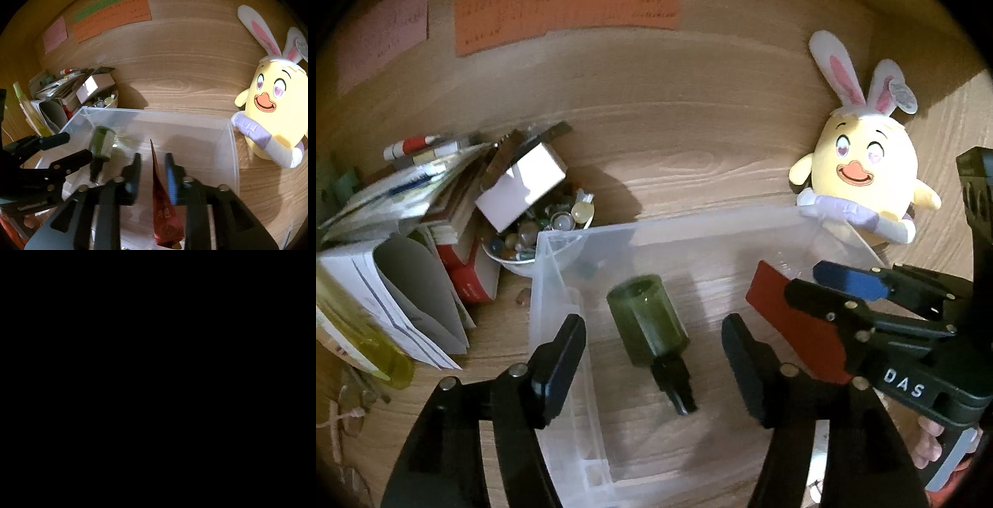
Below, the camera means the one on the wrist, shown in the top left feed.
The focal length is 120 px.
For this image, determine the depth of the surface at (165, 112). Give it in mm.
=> 161 millimetres.
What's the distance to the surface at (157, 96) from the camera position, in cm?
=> 28.5 centimetres or so.
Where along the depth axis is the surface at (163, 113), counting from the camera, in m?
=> Estimated at 0.162 metres.
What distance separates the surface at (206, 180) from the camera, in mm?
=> Close to 154 millimetres.
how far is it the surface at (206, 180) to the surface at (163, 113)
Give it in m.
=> Somewhere around 0.119 metres.
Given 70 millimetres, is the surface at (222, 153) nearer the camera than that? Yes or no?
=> no
